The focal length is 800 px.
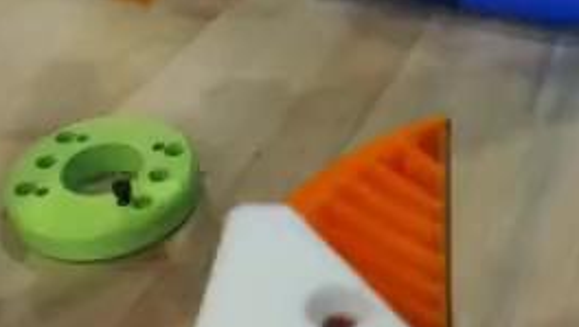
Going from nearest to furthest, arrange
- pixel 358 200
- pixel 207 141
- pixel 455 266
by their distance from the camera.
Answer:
pixel 358 200 < pixel 455 266 < pixel 207 141

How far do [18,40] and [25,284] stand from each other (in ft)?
0.71

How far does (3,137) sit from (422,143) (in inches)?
13.72

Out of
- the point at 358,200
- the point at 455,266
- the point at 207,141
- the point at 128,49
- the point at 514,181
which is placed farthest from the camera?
the point at 128,49

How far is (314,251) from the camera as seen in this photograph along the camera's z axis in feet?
0.49

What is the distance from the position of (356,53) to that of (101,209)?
0.660 ft

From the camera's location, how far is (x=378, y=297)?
0.14m

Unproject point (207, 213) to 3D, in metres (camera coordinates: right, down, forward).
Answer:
(-0.039, 0.025, 0.413)

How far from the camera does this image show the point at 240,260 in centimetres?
14.7

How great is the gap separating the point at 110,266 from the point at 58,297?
2.5cm

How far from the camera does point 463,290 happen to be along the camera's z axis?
1.186 ft

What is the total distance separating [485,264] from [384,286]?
23.7 cm

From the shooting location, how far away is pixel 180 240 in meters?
0.40

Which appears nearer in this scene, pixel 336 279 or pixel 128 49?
pixel 336 279

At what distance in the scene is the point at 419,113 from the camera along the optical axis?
46.4cm

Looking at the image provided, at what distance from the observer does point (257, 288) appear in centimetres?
14.1

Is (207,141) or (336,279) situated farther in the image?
(207,141)

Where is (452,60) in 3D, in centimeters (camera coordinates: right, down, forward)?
(10.5, -6.6, 50.4)

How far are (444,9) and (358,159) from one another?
0.41 metres

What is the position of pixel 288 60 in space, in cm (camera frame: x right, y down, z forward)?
(0.0, -6.6, 51.5)

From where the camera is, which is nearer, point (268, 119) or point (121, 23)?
point (268, 119)

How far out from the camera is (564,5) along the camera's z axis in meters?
0.50

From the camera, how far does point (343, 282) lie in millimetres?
141
